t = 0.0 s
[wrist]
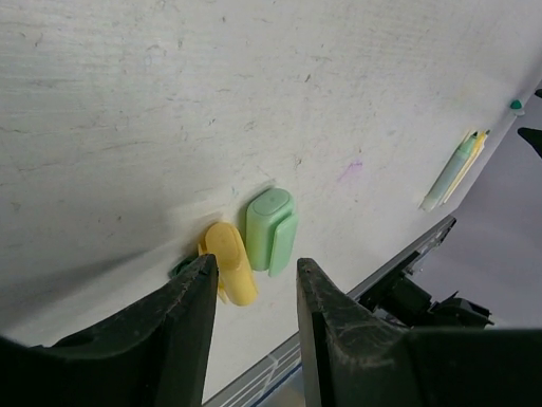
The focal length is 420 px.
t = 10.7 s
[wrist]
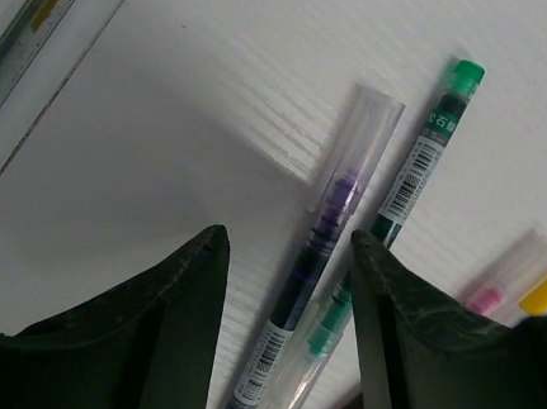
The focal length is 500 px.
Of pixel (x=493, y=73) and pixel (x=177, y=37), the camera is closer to pixel (x=177, y=37).
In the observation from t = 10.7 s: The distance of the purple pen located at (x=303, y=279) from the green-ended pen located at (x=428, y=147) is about 60 millimetres.
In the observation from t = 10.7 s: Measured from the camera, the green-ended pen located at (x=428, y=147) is 162 millimetres away.
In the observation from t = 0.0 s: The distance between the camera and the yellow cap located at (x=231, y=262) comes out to 160 millimetres.
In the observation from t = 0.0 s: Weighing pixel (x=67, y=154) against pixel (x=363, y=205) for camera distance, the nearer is pixel (x=67, y=154).
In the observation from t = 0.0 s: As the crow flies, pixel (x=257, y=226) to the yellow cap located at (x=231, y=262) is 24 millimetres.
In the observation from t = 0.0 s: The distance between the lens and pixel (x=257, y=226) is 178 millimetres.
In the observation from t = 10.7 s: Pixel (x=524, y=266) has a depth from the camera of 193 millimetres.
